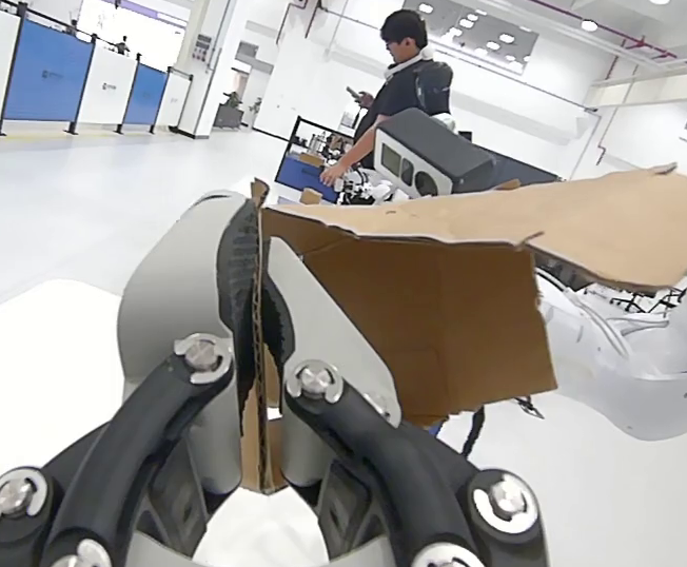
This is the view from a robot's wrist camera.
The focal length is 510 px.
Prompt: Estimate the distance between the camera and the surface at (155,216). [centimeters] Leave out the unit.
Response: 345

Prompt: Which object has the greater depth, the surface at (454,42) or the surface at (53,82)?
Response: surface at (454,42)

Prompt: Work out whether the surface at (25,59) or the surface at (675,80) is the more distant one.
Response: surface at (675,80)

